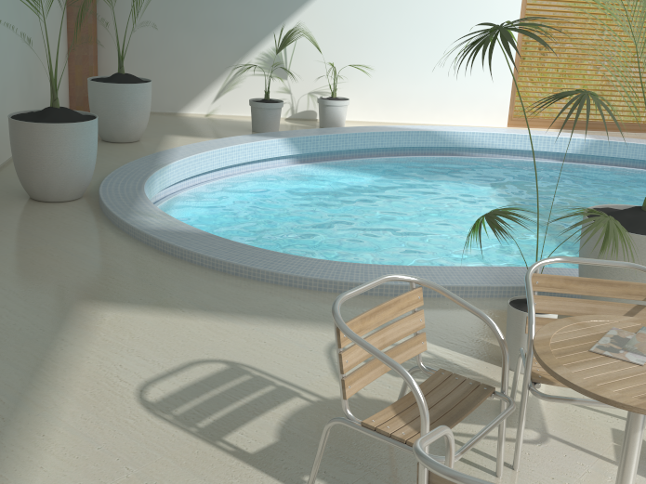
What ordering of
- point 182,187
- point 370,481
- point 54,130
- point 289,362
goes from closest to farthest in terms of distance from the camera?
1. point 370,481
2. point 289,362
3. point 54,130
4. point 182,187

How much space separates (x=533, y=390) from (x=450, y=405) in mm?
371

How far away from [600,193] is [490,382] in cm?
559

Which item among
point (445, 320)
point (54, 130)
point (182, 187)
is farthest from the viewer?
point (182, 187)

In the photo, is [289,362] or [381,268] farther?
[381,268]

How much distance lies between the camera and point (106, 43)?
1034 cm

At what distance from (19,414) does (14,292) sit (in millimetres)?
1404

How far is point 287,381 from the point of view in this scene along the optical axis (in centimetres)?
384

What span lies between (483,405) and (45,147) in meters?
4.01

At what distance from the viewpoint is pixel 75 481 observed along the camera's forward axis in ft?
9.92

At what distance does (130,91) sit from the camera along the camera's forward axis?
27.9 ft

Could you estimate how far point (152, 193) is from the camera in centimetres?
724

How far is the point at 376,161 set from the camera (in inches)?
389

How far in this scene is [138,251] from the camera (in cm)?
547

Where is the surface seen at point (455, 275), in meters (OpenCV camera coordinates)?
(0.83, 0.21, 5.11)

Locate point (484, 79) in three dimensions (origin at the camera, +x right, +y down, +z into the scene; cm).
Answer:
(216, -217, 1089)

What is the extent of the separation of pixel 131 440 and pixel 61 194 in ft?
11.7

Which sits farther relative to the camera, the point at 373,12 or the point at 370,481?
the point at 373,12

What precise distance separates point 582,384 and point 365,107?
8.79m

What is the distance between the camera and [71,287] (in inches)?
189

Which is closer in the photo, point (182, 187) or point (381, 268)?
point (381, 268)

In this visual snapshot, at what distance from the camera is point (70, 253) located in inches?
211

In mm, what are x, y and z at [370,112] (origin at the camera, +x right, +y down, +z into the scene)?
(632, -1720, 10902)
